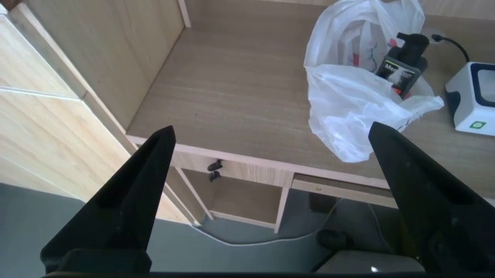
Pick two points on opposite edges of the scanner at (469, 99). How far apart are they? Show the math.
Real size ≈ 12.5 cm
Edge pixels: (469, 62), (469, 132)
Size in the image = 132 - 62 = 70 px
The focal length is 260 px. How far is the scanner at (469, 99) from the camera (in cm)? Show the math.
Depth = focal length · real size / size in the image = 260 · 12.5 / 70 = 46.4 cm
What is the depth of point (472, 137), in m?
0.453
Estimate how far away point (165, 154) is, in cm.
11.6
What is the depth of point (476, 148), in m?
0.442
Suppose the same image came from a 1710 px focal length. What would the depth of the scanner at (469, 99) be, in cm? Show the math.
Depth = focal length · real size / size in the image = 1710 · 12.5 / 70 = 305.4 cm
